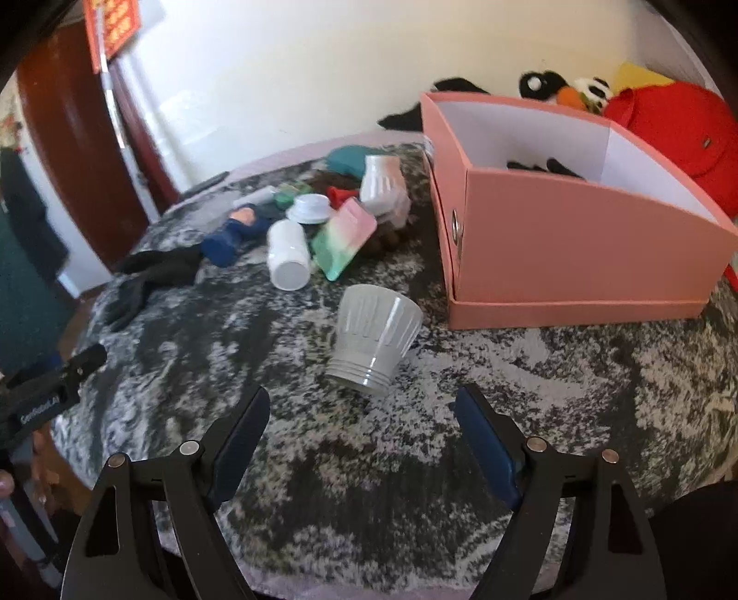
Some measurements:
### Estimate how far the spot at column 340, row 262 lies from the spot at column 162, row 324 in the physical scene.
Approximately 24.9 centimetres.

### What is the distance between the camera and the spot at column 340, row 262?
Approximately 27.3 centimetres.

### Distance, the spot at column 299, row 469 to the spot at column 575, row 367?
Approximately 22.7 centimetres.

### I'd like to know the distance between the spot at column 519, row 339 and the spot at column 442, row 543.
Approximately 16.5 centimetres.

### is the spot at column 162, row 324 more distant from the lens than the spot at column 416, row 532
Yes.

